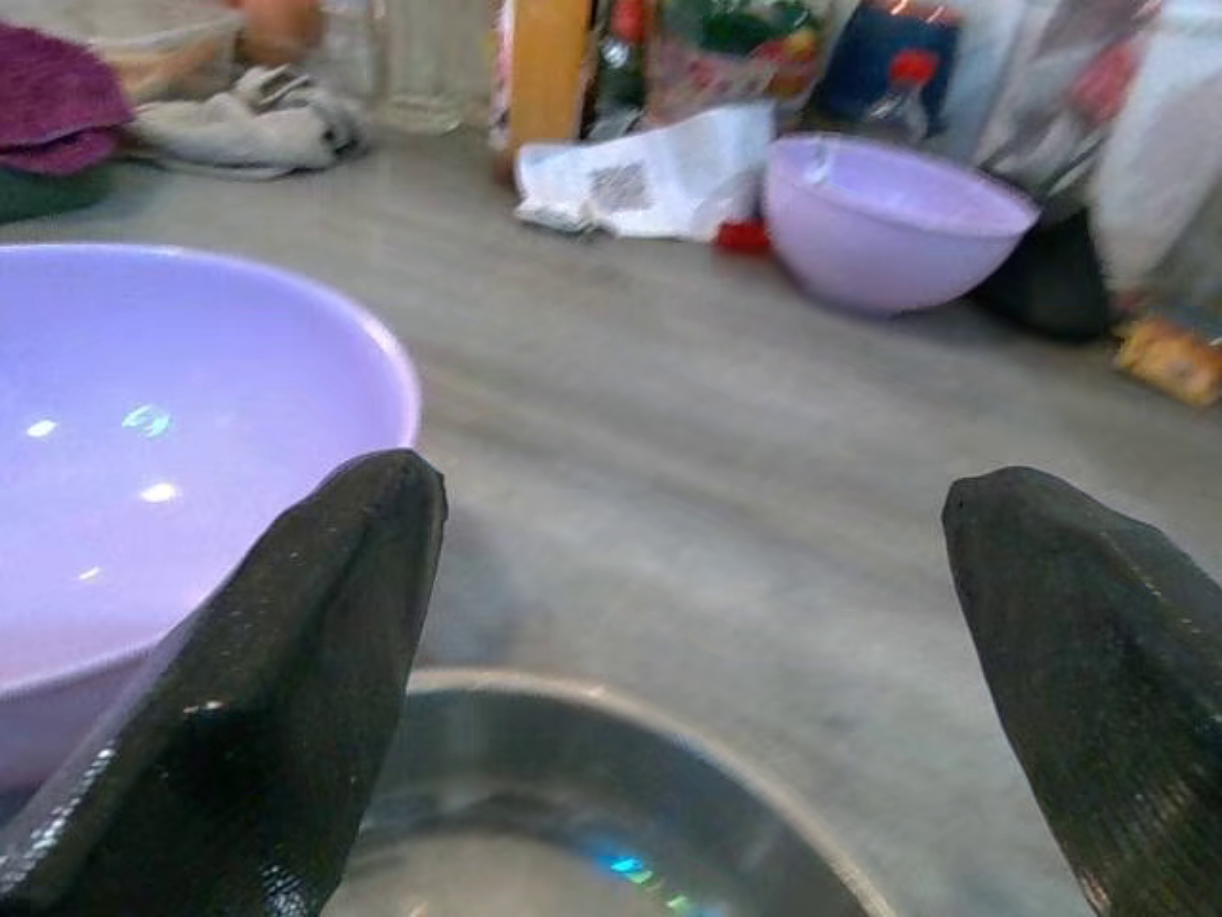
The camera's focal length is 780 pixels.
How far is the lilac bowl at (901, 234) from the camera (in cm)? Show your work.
Actual size ≈ 12.1 cm
Edges: (764, 203), (1004, 258)
Size in the image = √((1004 − 764)² + (258 − 203)²) = 246 px
Depth = focal length × actual size / size in the image = 780 × 12.1 / 246 = 38.4 cm
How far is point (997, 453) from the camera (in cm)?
31.5
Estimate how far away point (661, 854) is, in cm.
13.8
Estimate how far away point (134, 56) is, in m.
0.461
